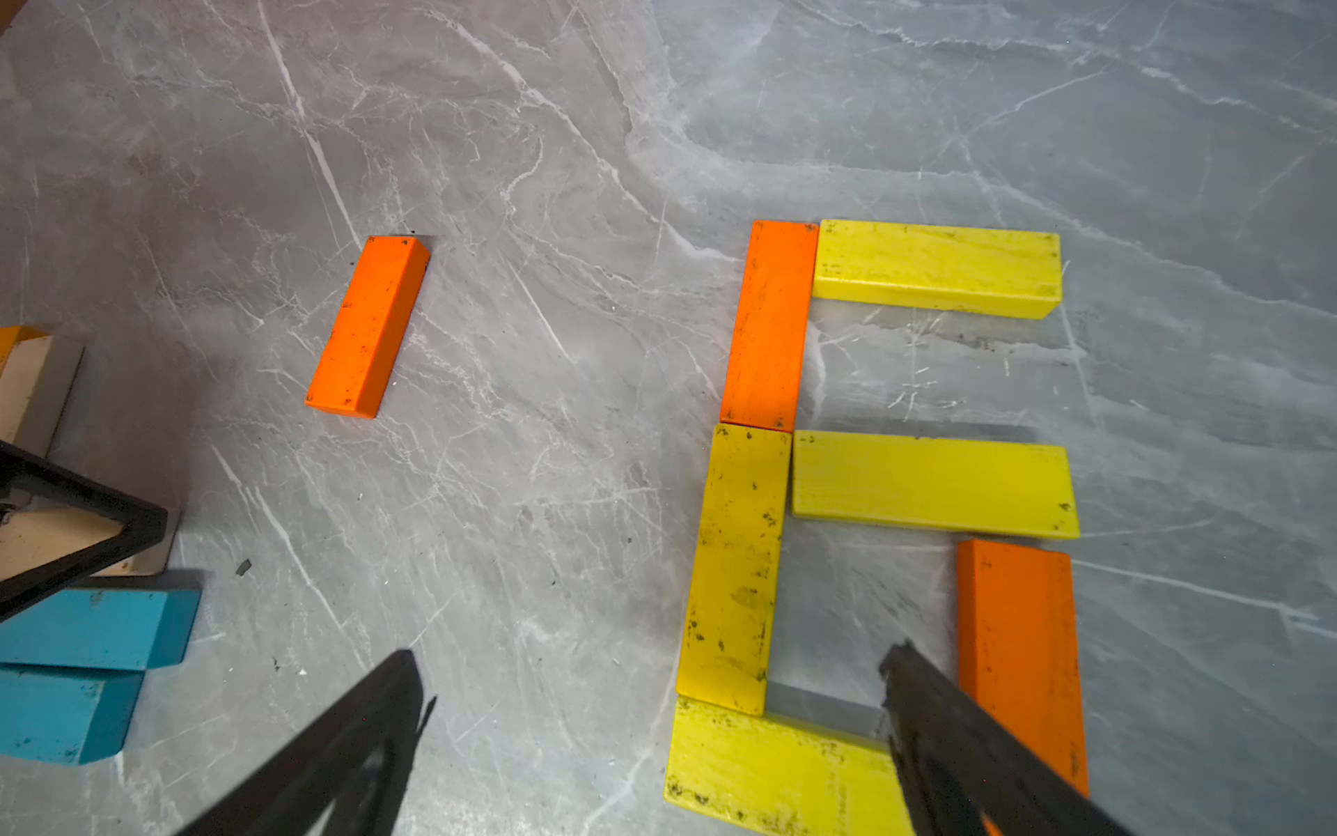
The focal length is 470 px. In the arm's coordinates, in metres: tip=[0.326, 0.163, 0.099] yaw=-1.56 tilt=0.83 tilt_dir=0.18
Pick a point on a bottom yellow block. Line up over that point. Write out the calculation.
Bottom yellow block: pixel (782, 776)
Where the gripper would land: (694, 643)
Error right in the picture ~ 0.027 m
Error up in the picture ~ -0.034 m
Picture right, in the arm's axes = (cos(yaw), sin(yaw)) = (cos(-1.56), sin(-1.56)) = (0.011, -1.000)
Picture up, in the arm's axes = (-sin(yaw), cos(yaw)) = (1.000, 0.011)
Move = error right * picture right + error up * picture up = 0.027 * (0.011, -1.000) + (-0.034) * (1.000, 0.011) = (-0.034, -0.027) m
Target = tip + move = (0.326, 0.163) + (-0.034, -0.027) = (0.292, 0.136) m
Distance to move = sqrt((-0.034)**2 + (-0.027)**2) = 0.043 m
Already lined up (within 0.02 m)? 0.043 >= 0.02, so no
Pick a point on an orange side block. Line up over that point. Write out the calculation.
Orange side block: pixel (1014, 582)
Where the gripper would land: (694, 643)
Error right in the picture ~ 0.104 m
Error up in the picture ~ 0.019 m
Picture right, in the arm's axes = (cos(yaw), sin(yaw)) = (cos(-1.56), sin(-1.56)) = (0.011, -1.000)
Picture up, in the arm's axes = (-sin(yaw), cos(yaw)) = (1.000, 0.011)
Move = error right * picture right + error up * picture up = 0.104 * (0.011, -1.000) + 0.019 * (1.000, 0.011) = (0.020, -0.104) m
Target = tip + move = (0.326, 0.163) + (0.020, -0.104) = (0.346, 0.059) m
Distance to move = sqrt(0.020**2 + (-0.104)**2) = 0.106 m
Already lined up (within 0.02 m)? 0.106 >= 0.02, so no
